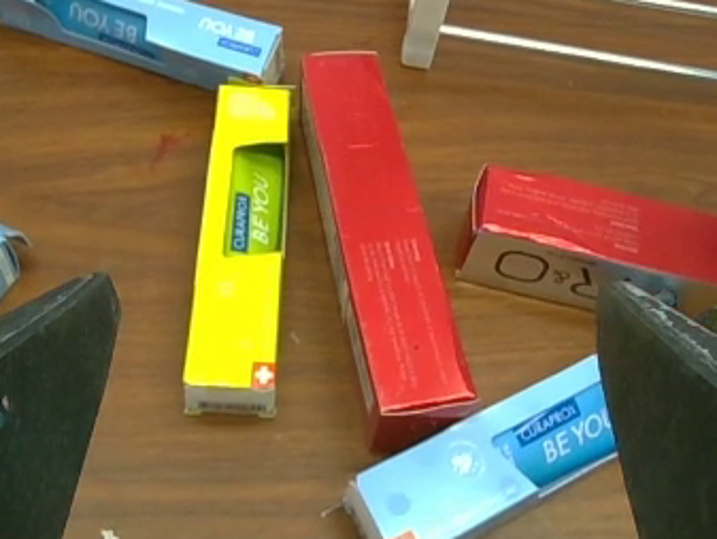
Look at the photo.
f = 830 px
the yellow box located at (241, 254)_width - 0.04 m.
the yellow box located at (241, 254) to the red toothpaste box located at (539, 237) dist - 0.13 m.
